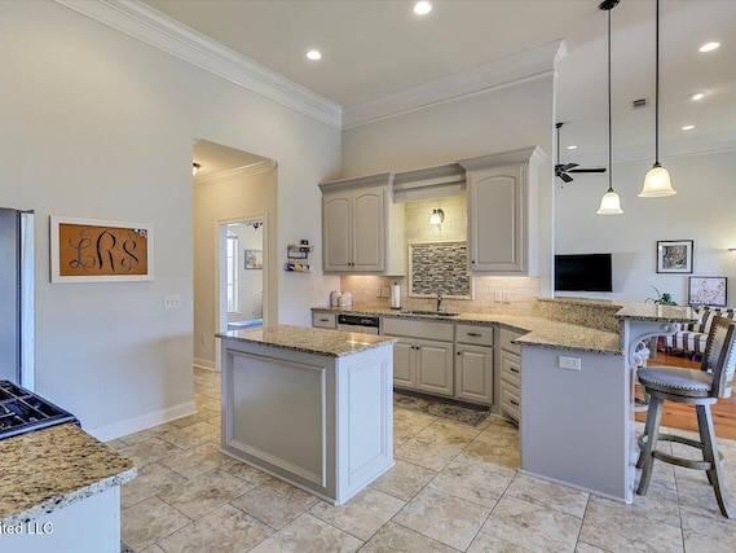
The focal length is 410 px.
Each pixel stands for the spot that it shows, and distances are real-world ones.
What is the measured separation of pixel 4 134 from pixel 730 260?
9.20 metres

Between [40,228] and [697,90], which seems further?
[697,90]

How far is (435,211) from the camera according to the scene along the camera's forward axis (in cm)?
480

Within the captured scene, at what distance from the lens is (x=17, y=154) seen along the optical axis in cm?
271

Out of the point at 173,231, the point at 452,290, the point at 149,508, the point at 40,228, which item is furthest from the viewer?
the point at 452,290

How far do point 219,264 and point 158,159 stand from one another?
6.74 feet

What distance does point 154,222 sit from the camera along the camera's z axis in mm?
3483

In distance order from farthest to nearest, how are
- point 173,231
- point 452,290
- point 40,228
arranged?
1. point 452,290
2. point 173,231
3. point 40,228

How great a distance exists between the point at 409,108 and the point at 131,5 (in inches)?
116

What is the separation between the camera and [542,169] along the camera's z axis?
4.14m

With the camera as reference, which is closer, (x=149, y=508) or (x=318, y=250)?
(x=149, y=508)

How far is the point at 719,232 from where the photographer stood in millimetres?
6897

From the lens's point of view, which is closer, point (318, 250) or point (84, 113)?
point (84, 113)

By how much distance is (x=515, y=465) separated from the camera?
9.53 feet

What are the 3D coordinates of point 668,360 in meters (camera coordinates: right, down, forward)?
(4.63, 1.30, 6.55)

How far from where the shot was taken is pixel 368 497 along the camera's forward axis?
2488 millimetres

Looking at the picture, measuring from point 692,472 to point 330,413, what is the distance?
8.07 ft

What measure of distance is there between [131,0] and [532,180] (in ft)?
12.1

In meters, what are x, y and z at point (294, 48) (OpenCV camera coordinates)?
(-0.71, -2.17, 3.93)

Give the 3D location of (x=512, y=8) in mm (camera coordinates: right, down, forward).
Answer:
(1162, -2156, 3371)

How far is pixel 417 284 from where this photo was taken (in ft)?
16.4

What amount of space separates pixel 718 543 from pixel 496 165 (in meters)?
3.11

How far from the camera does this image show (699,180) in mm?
7075
